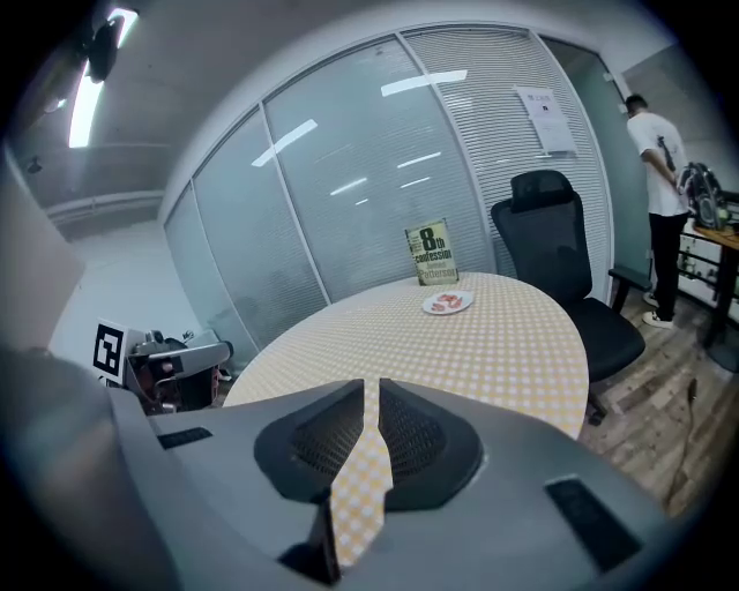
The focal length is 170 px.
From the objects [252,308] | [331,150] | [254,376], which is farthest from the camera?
[252,308]

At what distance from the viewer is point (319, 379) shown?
37.8 centimetres

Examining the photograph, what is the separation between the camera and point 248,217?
1.126 meters

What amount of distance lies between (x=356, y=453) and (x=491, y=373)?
23.8 cm

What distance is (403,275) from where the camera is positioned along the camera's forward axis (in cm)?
104.9

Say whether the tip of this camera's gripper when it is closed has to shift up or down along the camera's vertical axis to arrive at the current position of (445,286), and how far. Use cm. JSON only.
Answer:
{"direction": "up", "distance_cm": 7.9}

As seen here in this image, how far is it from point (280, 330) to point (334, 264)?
0.838 meters

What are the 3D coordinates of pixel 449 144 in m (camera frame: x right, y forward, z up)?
(0.429, 0.734, 0.817)

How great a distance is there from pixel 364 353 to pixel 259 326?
1509 mm

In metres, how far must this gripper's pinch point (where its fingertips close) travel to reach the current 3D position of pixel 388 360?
0.282

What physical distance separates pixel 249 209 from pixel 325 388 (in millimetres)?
1533

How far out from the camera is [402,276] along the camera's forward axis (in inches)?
41.38

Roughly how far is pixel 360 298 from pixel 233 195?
1.362 meters

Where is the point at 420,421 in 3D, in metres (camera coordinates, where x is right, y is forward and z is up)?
(0.023, 0.068, -0.060)

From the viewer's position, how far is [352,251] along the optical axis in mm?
1064

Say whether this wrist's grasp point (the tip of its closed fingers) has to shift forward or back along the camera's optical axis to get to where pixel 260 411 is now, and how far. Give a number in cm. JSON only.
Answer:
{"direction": "back", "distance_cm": 5.7}

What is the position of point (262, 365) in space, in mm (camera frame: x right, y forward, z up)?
(-382, 528, -253)

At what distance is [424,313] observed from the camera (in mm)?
512

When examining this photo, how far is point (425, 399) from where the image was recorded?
0.078 m

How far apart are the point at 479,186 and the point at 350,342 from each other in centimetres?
102.0

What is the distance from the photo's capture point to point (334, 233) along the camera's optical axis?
105.0cm

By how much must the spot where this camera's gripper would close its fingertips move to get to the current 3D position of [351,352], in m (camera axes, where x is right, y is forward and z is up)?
(-0.046, 0.340, -0.105)

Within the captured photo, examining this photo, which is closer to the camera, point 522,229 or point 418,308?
point 418,308

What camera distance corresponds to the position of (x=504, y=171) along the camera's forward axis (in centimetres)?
71.0

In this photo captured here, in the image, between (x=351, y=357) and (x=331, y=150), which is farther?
(x=331, y=150)

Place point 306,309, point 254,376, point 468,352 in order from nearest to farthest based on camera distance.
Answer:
point 468,352 → point 254,376 → point 306,309
